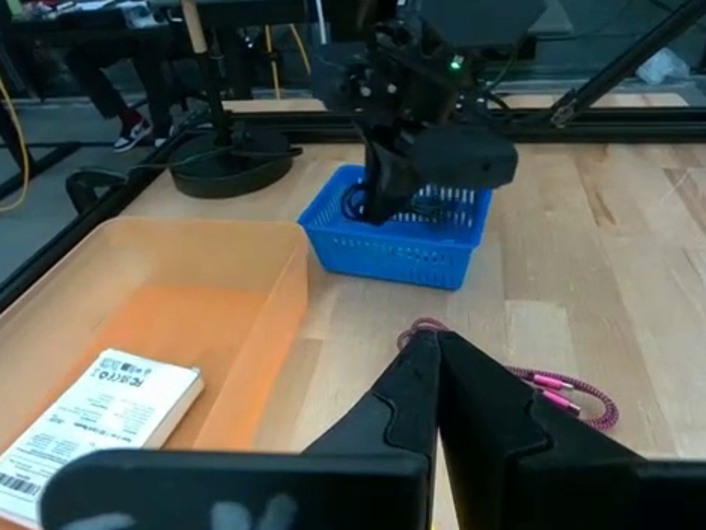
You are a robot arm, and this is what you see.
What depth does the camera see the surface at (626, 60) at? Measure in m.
0.543 metres.
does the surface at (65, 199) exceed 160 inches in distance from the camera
Nope.
